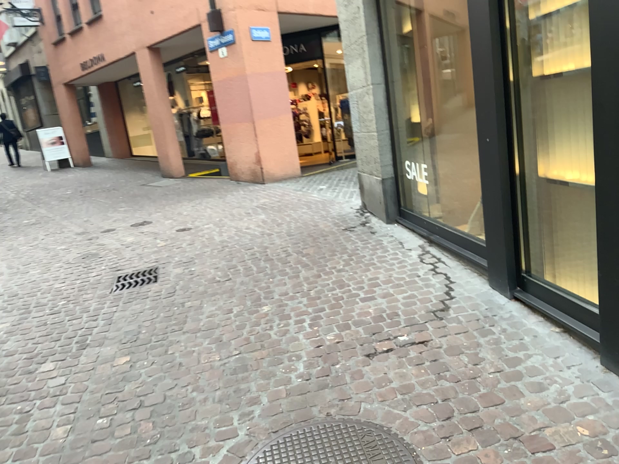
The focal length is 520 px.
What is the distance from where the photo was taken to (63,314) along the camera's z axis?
396 cm

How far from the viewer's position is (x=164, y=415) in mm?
2480

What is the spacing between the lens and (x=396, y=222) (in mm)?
4973

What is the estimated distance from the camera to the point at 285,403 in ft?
7.91

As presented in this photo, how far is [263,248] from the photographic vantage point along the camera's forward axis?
16.0ft

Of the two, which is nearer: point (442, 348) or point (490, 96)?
point (442, 348)

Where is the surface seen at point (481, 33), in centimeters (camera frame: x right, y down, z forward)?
(95, -106, 277)

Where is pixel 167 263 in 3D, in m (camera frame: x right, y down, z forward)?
(-1.30, 0.30, 4.91)

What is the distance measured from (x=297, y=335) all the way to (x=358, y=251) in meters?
1.52

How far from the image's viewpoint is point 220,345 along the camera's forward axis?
10.1 ft

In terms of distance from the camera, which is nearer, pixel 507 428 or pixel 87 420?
pixel 507 428

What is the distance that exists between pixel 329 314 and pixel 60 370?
1640 mm

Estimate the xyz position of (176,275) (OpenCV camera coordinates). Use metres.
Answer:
(-1.11, 0.38, 4.50)

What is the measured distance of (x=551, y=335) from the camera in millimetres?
2580

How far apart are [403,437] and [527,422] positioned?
48 cm

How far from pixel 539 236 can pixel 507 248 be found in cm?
22

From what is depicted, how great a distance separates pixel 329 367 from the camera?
104 inches

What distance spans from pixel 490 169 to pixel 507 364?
115cm

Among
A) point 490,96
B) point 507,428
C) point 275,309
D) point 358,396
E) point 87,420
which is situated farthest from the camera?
point 275,309

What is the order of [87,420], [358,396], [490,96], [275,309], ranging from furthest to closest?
[275,309], [490,96], [87,420], [358,396]

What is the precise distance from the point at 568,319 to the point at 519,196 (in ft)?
2.56

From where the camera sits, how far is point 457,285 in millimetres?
3389
